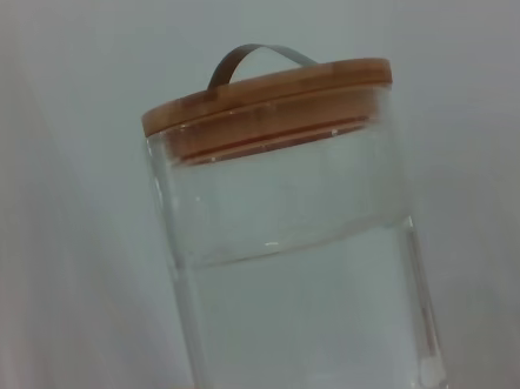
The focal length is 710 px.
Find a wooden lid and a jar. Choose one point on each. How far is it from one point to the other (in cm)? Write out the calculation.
Wooden lid: pixel (290, 86), depth: about 37.2 cm
Jar: pixel (305, 309), depth: about 38.4 cm
Difference across the image: about 11.9 cm
Depth difference = 38.4 - 37.2 = 1.2 cm
Straight-line distance = sqrt(difference across the image^2 + depth difference^2) = sqrt(11.9^2 + 1.2^2) = 12.0 cm
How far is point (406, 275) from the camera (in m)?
0.398
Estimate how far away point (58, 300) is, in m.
1.158
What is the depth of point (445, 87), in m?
0.518
